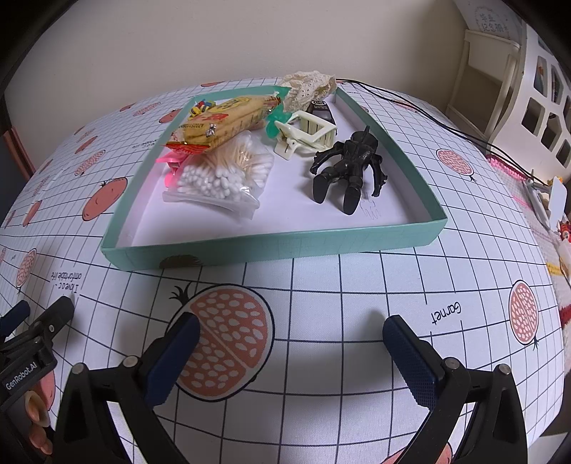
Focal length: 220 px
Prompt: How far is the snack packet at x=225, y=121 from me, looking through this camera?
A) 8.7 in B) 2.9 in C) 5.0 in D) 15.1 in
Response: C)

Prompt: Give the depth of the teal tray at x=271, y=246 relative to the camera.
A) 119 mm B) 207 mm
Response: A)

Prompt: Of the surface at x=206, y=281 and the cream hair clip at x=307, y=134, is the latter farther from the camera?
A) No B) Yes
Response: B)

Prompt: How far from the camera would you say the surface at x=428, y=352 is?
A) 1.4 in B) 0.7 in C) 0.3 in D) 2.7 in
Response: D)

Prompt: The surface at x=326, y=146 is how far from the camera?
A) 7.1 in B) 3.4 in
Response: A)

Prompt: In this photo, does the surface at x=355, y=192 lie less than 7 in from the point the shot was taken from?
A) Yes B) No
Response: A)

